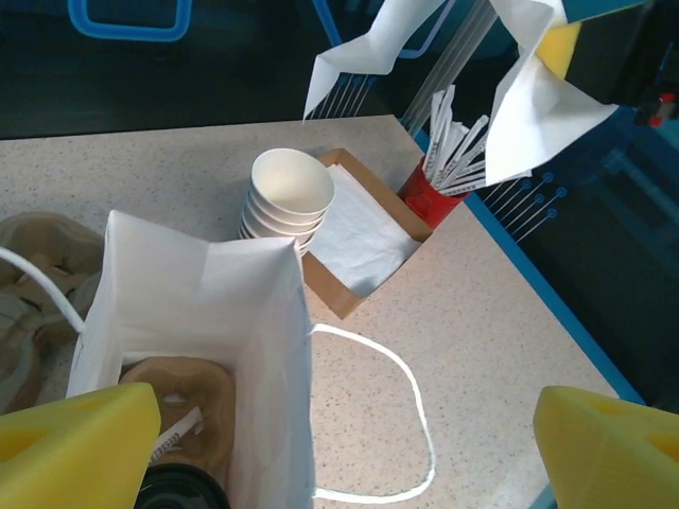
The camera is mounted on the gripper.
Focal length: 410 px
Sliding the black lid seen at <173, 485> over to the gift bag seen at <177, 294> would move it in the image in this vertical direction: up.
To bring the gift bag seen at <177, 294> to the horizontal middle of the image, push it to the right.
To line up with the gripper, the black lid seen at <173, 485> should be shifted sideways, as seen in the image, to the right.
